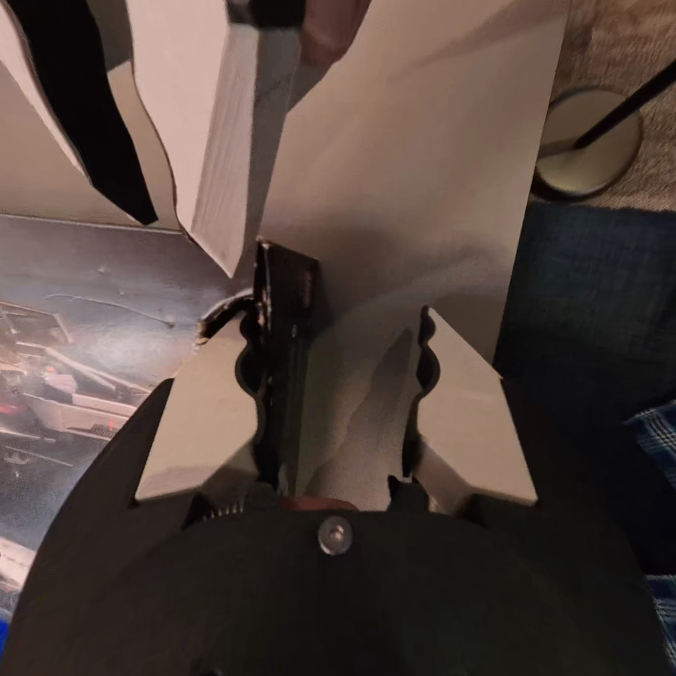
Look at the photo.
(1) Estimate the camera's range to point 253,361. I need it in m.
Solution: 0.105 meters.
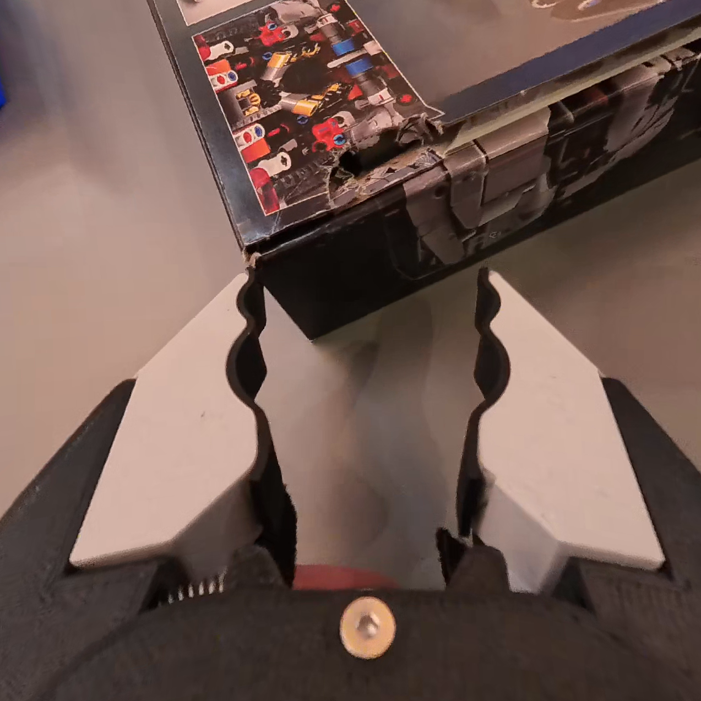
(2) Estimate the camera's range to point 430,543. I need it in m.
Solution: 0.157 meters.
